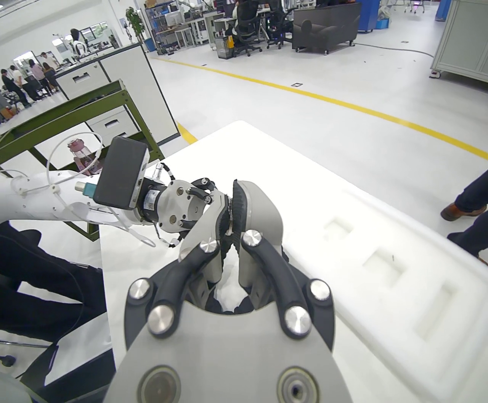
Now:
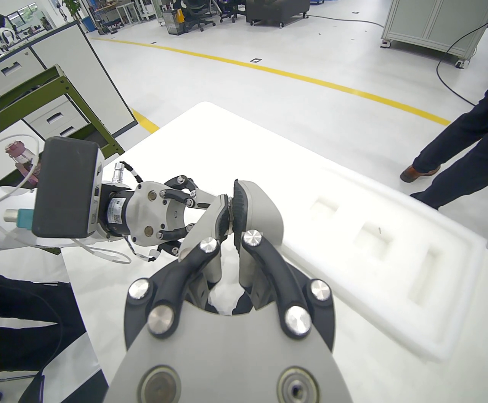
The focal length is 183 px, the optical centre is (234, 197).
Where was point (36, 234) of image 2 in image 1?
[95, 201]
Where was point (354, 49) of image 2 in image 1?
[400, 77]
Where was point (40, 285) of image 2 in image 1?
[73, 265]
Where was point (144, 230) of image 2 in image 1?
[169, 218]
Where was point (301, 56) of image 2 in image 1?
[343, 82]
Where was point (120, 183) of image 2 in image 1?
[157, 179]
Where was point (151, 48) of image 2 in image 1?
[201, 70]
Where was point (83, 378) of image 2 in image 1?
[91, 355]
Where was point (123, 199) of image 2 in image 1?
[158, 191]
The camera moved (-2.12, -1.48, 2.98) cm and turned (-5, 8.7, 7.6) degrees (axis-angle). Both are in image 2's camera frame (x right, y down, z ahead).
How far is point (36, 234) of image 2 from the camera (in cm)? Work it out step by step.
Match in image 1: (95, 201)
Lens distortion: too large to triangulate
Estimated depth ≈ 10.9 cm
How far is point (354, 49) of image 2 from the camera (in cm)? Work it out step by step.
Match in image 1: (400, 77)
Lens distortion: too large to triangulate
Estimated depth ≈ 210.2 cm
